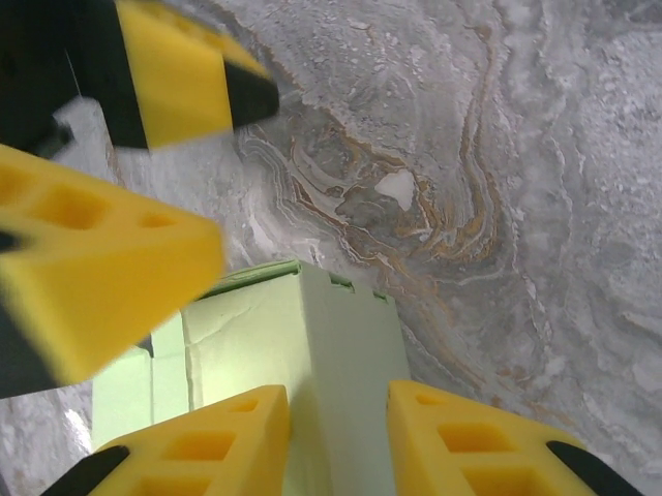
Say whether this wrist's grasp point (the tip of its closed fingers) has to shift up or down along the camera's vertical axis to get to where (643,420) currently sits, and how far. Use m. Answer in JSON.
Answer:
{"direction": "down", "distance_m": 0.029}

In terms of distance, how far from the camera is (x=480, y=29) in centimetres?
20.5

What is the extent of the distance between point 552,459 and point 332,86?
0.214 m

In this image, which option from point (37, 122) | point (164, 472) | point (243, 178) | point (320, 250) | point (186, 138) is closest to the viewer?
point (164, 472)

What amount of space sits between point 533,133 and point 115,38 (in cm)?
17.7

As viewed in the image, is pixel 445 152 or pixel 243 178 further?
pixel 243 178

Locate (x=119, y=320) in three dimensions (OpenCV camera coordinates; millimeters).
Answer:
(-41, 14, 77)

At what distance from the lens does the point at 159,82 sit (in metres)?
0.154

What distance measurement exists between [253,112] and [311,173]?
0.067 meters

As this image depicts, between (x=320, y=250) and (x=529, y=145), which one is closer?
(x=529, y=145)

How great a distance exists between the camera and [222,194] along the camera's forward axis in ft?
0.793

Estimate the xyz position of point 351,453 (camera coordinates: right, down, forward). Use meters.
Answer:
(0.004, 0.047, 0.092)

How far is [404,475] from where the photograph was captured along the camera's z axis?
2.97 inches

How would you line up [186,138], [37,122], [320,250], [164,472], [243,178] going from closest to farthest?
[164,472]
[37,122]
[186,138]
[320,250]
[243,178]

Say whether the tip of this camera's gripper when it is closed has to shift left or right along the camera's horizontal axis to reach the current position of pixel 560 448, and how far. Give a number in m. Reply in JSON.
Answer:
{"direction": "right", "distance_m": 0.034}

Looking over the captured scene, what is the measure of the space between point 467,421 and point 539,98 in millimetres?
171

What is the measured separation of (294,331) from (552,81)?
0.573ft

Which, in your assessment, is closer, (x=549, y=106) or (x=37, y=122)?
(x=37, y=122)

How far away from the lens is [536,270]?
0.566 ft

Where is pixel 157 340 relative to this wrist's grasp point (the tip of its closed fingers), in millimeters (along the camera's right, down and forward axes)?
(-51, -9, 22)

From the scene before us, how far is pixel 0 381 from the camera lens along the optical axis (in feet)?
0.256

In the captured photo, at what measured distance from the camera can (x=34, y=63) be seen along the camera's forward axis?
0.131 meters

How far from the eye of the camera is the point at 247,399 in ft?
0.270

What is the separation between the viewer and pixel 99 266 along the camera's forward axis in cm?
6.9

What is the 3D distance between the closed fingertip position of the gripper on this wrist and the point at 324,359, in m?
0.010

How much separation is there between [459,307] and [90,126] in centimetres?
29.1

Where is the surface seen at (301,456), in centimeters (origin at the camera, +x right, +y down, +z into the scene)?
(-0.7, 4.5, 8.7)
